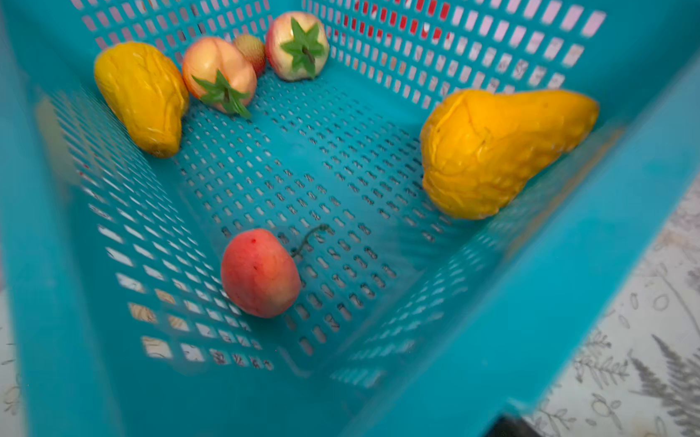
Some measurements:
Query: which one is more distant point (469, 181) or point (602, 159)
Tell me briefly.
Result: Given point (469, 181) and point (602, 159), the farther one from the lens is point (469, 181).
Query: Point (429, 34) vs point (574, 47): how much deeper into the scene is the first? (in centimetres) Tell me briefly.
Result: The difference in camera distance, point (429, 34) minus point (574, 47), is 5.3 cm.
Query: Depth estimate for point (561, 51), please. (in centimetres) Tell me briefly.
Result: Point (561, 51) sits 17.6 cm from the camera.
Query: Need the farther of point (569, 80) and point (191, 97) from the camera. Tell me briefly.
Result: Given point (569, 80) and point (191, 97), the farther one from the lens is point (191, 97).
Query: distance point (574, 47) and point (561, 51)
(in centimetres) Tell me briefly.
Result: The 3D distance between point (574, 47) and point (561, 51) comes to 0.6 cm.
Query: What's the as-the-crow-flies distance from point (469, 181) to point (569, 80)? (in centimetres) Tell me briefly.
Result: A string stretched from point (469, 181) to point (569, 80) would measure 8.3 cm.
